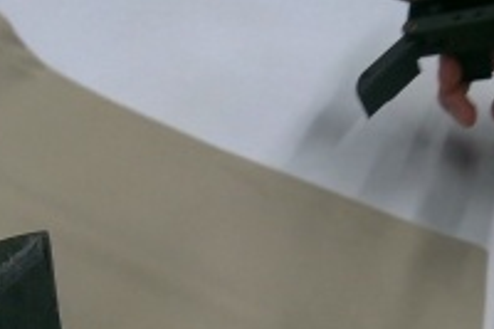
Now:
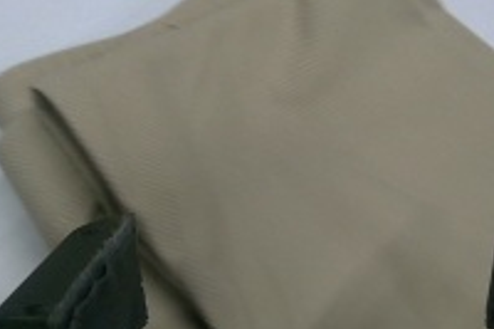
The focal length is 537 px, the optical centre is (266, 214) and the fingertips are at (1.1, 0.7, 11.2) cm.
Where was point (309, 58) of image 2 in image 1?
out of view
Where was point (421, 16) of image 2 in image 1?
[27, 70]
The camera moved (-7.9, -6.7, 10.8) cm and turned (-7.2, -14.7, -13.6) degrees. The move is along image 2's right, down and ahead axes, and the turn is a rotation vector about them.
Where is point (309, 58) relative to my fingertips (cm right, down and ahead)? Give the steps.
Match in image 1: out of view, so can't triangulate
Estimated depth ≈ 16.8 cm
Right of the camera = (x − centre x) × depth / focal length = (309 − 266) × 16.8 / 537 = 1.3 cm
Down from the camera = (y − centre y) × depth / focal length = (58 − 214) × 16.8 / 537 = -4.9 cm
From the fingertips = (right, down, depth) − fingertips = (1.3, -4.9, 16.8) − (1.1, 0.7, 11.2) = (0.2, -5.6, 5.6) cm
Between the fingers? no
